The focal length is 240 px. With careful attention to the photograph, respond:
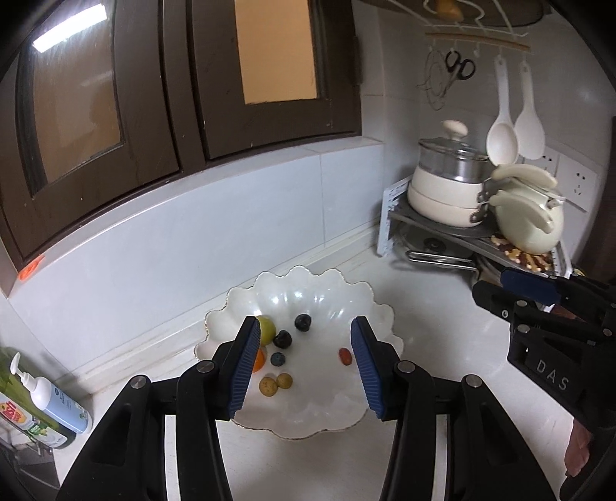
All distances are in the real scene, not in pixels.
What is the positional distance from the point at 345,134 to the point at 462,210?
0.299 meters

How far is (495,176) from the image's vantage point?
29.5cm

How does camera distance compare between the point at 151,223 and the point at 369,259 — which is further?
the point at 369,259

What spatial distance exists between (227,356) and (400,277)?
18.11 inches

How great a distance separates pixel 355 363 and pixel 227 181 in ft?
1.053

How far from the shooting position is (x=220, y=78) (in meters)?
0.271

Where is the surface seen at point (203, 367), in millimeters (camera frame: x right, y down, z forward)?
(-37, 38, 74)

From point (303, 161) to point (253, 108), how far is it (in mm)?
130

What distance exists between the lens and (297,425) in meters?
0.228

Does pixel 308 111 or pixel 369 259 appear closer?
pixel 308 111

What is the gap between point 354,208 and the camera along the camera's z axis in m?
0.497

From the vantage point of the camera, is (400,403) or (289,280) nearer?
(400,403)

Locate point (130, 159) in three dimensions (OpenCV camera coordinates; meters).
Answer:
(-0.259, -0.150, 0.255)

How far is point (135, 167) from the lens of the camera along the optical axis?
0.870 ft

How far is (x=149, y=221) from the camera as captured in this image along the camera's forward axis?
262 mm

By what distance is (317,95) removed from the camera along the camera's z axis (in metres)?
0.400

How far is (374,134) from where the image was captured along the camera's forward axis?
0.471 metres

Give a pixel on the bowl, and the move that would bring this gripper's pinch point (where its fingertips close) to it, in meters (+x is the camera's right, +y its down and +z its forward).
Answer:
(338,419), offset (0.038, 0.146, 0.095)
